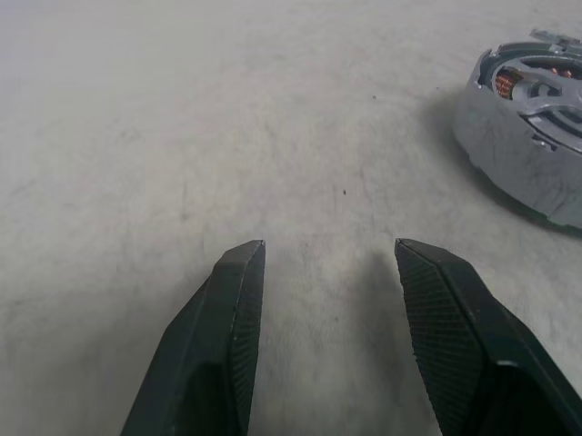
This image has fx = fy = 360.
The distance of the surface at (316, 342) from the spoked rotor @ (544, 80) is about 11.5 centimeters.
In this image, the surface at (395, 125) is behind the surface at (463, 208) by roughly 2.4 centimeters.
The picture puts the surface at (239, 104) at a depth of 13.9 centimeters.
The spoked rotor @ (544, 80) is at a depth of 11.8 centimeters.
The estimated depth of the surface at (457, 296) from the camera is 6.7 centimeters.
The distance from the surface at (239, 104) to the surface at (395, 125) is 6.0 centimeters.
